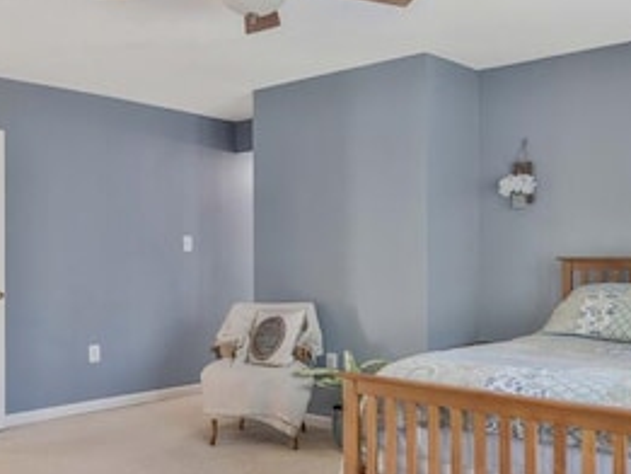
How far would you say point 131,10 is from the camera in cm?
364

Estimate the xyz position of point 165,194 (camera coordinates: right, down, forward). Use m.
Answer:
(-1.24, -0.34, 5.96)

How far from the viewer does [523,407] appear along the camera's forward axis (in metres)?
2.42

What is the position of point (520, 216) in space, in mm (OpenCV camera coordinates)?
(1314, -124, 4795)

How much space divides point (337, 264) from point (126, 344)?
6.17 ft

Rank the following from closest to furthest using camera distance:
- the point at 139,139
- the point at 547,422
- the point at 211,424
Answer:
1. the point at 547,422
2. the point at 211,424
3. the point at 139,139

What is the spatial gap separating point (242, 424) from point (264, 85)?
7.81 ft

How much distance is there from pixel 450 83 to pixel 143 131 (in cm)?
246

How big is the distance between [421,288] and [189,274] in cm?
238

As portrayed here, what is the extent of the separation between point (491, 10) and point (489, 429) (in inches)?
86.9

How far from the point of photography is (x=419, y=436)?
9.12ft

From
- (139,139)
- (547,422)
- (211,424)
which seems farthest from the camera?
(139,139)

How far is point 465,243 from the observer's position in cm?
485

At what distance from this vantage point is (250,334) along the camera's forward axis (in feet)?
16.0

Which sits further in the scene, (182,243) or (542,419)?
(182,243)

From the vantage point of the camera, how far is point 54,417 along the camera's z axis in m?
5.09

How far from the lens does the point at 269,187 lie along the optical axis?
5.34m

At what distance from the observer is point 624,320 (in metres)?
3.70

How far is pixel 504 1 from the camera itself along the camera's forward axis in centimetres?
366

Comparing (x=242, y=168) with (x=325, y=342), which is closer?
(x=325, y=342)

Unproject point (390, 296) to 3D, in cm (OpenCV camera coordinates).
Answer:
(47, 38, 467)

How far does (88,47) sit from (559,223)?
305 centimetres

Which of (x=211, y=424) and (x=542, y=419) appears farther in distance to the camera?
(x=211, y=424)
